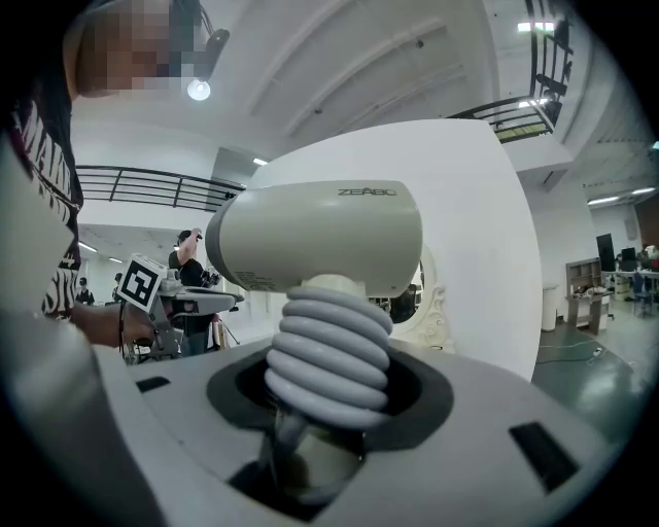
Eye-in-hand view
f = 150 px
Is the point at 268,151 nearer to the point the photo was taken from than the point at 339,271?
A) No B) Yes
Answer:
A
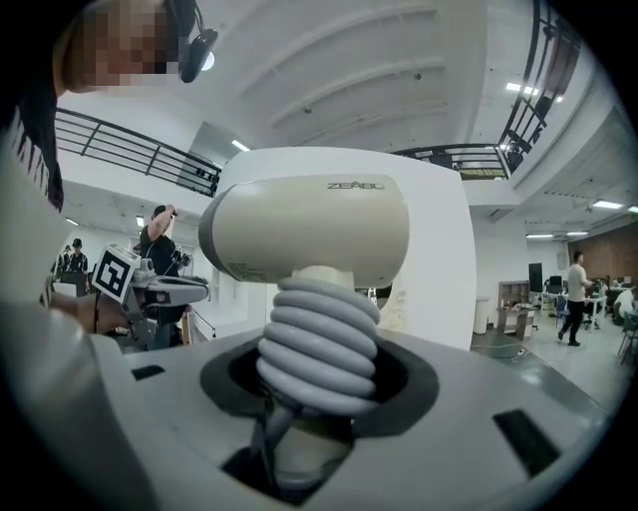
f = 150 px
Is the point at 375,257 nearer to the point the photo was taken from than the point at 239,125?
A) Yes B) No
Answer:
A
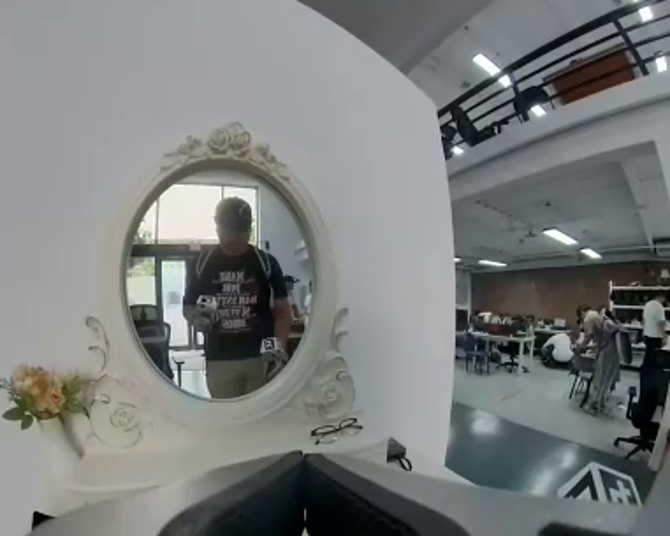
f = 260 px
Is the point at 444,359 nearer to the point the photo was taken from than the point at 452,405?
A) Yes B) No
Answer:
A
